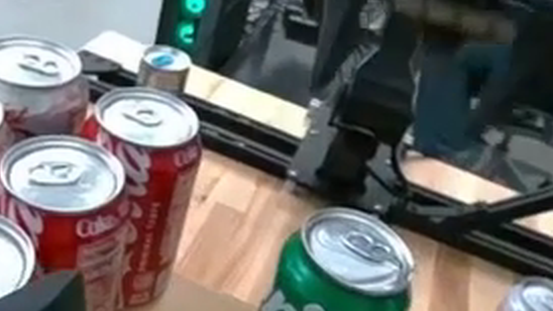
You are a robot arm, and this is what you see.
- depth difference (the spot at (467, 198) farther than the spot at (142, 213)): 52.5 centimetres.
- the spot at (233, 51) depth value: 264.9 centimetres.
- the spot at (142, 213) → the spot at (467, 198) length: 61.7 centimetres.
- Euclidean the spot at (134, 243)–the spot at (220, 9): 185.8 centimetres.
- the spot at (220, 9) z distance from camera: 213.5 centimetres.
- further back: the spot at (134, 243) or the spot at (245, 23): The spot at (245, 23).
- real distance the spot at (41, 164) to the spot at (233, 51): 239.4 centimetres.
